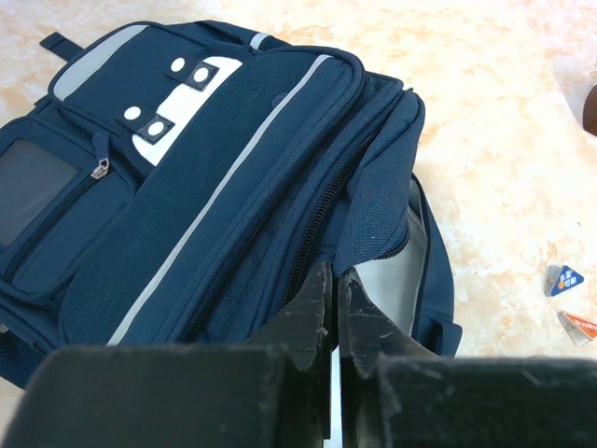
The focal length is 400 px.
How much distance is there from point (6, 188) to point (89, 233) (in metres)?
0.083

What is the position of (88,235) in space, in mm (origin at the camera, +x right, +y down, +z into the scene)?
(-158, 9, 318)

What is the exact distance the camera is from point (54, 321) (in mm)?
301

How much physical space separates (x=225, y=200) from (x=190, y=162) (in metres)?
0.068

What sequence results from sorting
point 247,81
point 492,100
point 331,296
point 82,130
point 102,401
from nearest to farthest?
point 102,401 < point 331,296 < point 247,81 < point 82,130 < point 492,100

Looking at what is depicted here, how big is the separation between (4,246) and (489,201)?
1.569 feet

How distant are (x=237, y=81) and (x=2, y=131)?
0.210 metres

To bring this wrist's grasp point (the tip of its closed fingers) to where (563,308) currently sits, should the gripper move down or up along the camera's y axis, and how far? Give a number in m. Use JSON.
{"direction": "down", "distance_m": 0.077}

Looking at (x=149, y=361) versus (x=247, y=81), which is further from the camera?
(x=247, y=81)

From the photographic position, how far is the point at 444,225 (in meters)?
0.456

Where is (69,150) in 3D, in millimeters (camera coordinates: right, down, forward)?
(-188, -61, 349)

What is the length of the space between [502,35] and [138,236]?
587mm

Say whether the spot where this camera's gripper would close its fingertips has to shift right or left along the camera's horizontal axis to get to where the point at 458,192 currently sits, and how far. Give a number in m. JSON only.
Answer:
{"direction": "right", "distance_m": 0.180}

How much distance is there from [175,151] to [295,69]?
0.337 ft

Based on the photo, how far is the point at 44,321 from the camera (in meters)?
0.302

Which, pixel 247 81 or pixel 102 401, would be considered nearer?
pixel 102 401

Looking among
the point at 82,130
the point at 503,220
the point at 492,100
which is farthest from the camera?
the point at 492,100

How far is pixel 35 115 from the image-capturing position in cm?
36.5

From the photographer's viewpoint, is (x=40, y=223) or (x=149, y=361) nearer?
(x=149, y=361)

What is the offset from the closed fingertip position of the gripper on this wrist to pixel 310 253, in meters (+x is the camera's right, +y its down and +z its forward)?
(-0.008, -0.005, 0.053)

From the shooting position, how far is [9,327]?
1.003 feet

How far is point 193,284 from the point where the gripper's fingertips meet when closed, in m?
0.096

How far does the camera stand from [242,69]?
1.022 ft

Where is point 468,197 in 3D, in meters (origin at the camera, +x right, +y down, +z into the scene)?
(0.207, -0.032, 0.472)

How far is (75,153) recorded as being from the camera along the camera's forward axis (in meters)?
0.349

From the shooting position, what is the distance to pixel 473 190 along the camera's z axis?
1.558 ft

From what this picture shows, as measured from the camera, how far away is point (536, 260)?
44.7 cm
